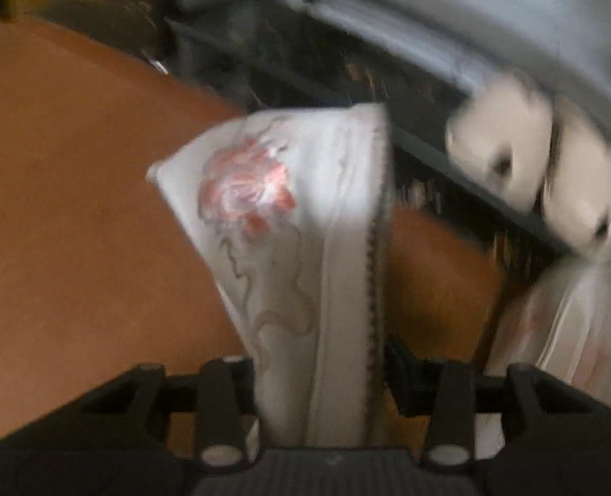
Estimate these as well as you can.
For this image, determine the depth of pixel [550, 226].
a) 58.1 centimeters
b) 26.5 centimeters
b)
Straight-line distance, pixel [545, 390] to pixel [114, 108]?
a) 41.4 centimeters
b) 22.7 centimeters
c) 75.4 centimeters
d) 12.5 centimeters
a)
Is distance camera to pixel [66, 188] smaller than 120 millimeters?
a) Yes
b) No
b)
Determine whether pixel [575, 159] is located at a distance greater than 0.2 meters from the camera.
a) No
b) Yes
b)
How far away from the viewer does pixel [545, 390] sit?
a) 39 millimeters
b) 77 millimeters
b)
